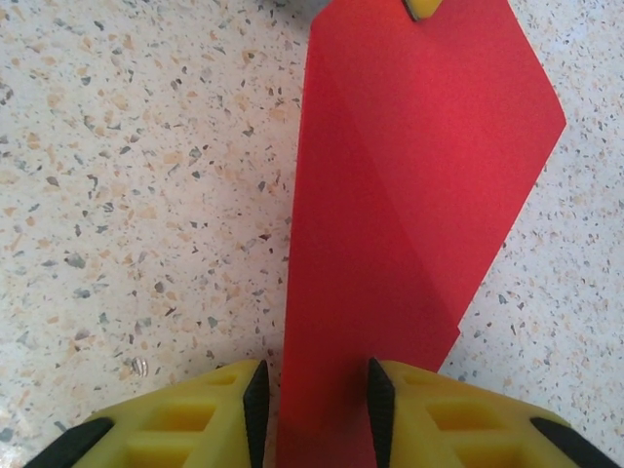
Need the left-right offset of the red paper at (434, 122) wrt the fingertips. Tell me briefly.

Estimate: 3.9 centimetres right.

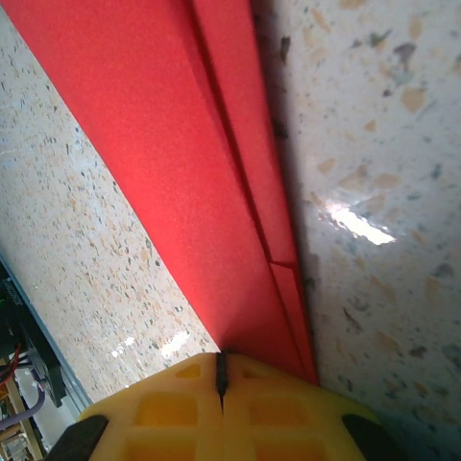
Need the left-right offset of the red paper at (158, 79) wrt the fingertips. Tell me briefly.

Estimate: 1.2 centimetres left.

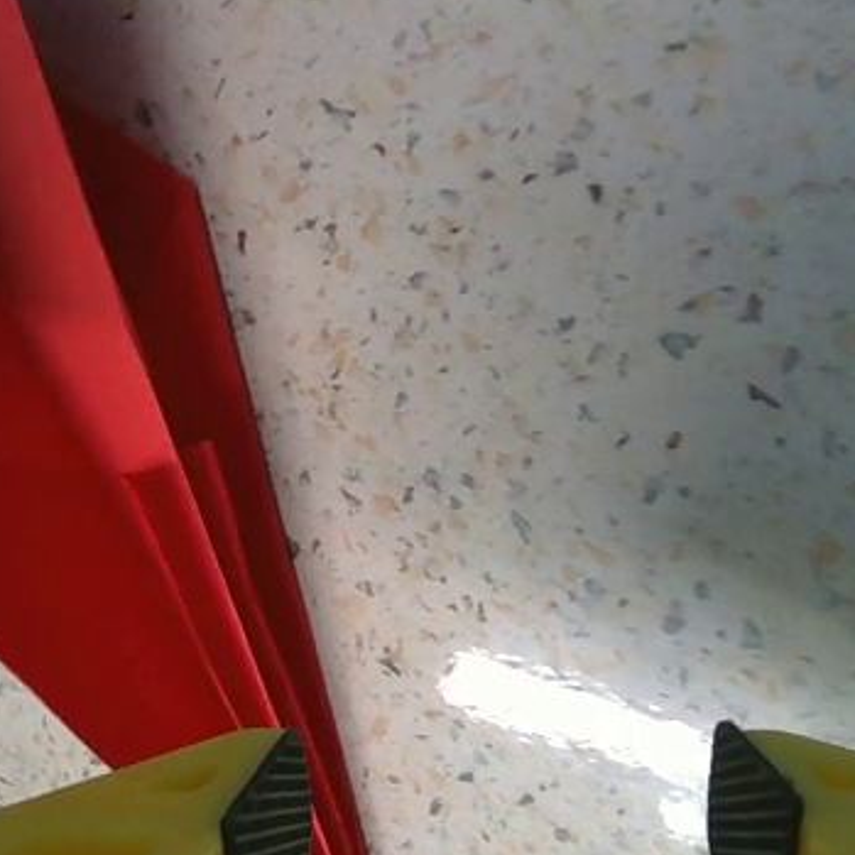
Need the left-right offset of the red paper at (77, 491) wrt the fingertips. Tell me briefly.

Estimate: 7.6 centimetres left.

